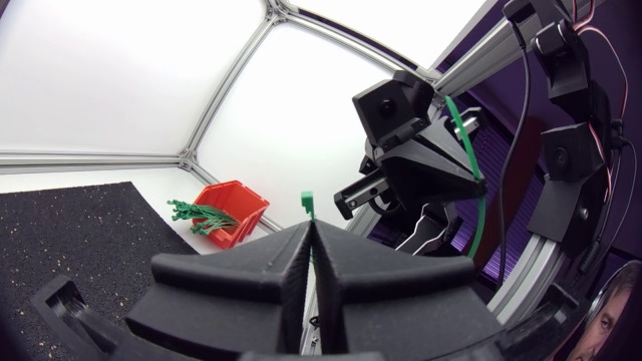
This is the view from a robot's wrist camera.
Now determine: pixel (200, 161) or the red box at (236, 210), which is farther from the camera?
pixel (200, 161)

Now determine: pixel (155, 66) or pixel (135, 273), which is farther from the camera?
pixel (155, 66)

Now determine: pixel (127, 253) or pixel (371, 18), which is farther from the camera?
pixel (371, 18)

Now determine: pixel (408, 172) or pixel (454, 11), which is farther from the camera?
pixel (454, 11)

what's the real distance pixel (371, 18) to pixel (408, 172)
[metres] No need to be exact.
0.64

